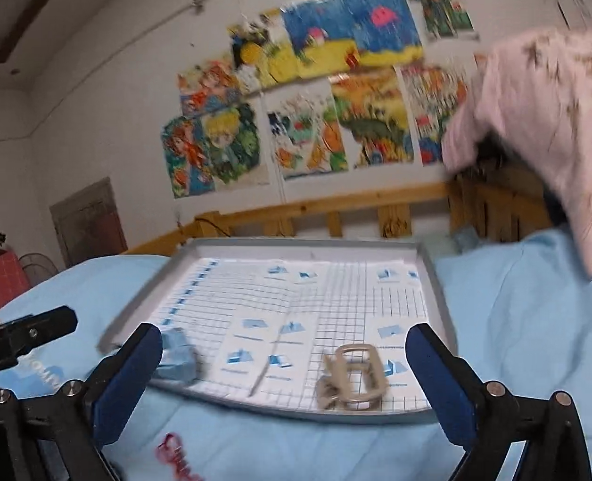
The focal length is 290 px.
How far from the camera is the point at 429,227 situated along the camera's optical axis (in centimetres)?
100.9

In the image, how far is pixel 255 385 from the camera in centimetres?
23.8

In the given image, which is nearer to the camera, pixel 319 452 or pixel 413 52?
pixel 319 452

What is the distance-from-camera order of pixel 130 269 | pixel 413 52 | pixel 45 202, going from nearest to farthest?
pixel 130 269 < pixel 413 52 < pixel 45 202

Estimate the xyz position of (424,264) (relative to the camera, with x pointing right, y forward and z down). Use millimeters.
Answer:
(163, 341, 30)

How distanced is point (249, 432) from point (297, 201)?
1005mm

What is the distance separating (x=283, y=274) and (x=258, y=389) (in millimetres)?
175

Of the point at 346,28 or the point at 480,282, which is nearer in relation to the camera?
the point at 480,282

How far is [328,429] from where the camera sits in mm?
192

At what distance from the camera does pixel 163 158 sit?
126.7 centimetres

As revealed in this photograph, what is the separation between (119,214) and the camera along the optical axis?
146.0 centimetres

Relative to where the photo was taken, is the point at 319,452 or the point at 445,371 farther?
the point at 319,452

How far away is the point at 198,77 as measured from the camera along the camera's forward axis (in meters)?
1.101

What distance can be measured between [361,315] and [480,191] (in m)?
0.759

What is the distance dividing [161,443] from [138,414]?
1.72 inches

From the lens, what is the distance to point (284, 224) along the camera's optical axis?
3.730 ft

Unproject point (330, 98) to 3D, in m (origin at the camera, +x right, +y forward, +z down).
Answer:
(0.135, 0.995, -0.534)

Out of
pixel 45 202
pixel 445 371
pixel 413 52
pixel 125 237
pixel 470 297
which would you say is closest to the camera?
pixel 445 371

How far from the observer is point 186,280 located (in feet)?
1.311

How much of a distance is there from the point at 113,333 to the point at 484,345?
39.3 cm

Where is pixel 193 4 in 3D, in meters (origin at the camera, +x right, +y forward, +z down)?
(-0.478, 0.989, -1.148)

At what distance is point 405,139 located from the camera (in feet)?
3.176

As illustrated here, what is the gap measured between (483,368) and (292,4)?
129.8 cm
